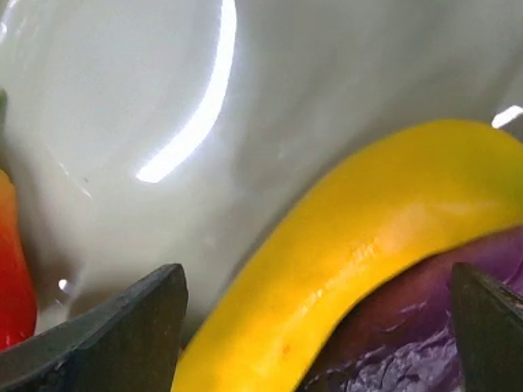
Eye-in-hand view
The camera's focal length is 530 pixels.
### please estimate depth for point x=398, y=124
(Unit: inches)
6.3 inches from the camera.

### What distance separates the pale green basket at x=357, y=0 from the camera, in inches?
The camera is 5.7 inches from the pale green basket at x=357, y=0.

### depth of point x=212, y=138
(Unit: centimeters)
It's roughly 17.2 centimeters from the lens.

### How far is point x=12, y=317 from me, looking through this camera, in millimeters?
It's about 178 millimeters away.

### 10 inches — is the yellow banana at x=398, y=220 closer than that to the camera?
yes

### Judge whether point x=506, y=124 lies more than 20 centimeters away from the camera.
no

